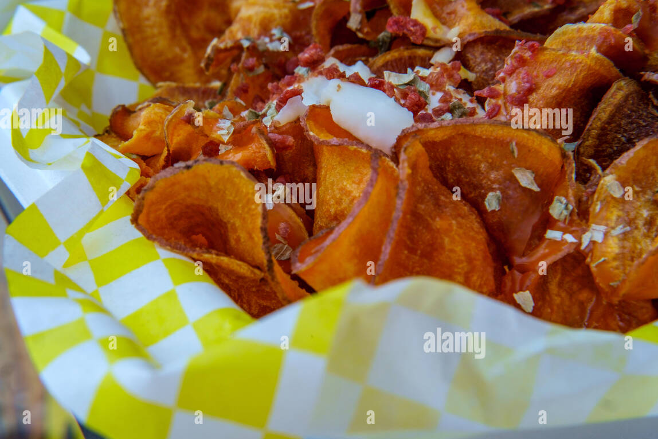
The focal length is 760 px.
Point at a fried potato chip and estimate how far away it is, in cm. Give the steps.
Position in the image: (494, 174)
Opposite edges: (419, 124), (548, 214)
Apparent size = √((548 - 419)² + (214 - 124)²) = 157 px
Physical size ≈ 4.2 cm
Distance = focal length × physical size / apparent size = 760 × 4.2 / 157 = 20.3 cm
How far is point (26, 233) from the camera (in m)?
0.22
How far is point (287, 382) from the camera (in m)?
0.17
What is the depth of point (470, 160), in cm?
20.5
